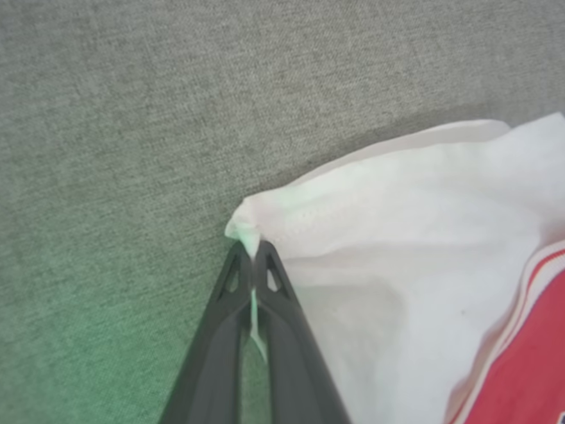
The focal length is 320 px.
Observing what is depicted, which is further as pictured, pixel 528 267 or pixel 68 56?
pixel 528 267

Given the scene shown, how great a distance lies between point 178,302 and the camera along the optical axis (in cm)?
10.9

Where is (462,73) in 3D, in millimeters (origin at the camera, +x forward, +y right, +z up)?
(135, 76, 59)

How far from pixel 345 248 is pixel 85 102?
0.102 m

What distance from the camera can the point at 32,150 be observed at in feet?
0.307

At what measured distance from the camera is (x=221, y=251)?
11.1 centimetres

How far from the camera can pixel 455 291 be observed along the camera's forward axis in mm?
125

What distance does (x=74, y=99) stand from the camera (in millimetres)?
96

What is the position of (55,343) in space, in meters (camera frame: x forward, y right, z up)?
(0.099, -0.075, -0.044)

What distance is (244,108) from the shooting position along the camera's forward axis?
11.1 cm

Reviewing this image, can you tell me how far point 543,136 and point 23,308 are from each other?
204mm

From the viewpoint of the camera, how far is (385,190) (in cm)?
11.9

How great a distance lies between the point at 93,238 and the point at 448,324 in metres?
0.132

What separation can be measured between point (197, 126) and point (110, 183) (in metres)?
0.035

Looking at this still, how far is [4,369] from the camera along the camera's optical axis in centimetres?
9.6

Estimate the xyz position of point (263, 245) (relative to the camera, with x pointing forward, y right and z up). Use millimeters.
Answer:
(100, -6, -11)

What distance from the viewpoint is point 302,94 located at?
11.6 centimetres

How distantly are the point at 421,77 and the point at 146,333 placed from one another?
0.469 feet

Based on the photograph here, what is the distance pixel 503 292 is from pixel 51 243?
0.169 m

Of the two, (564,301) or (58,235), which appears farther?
(564,301)

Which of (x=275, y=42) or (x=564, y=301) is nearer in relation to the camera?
(x=275, y=42)
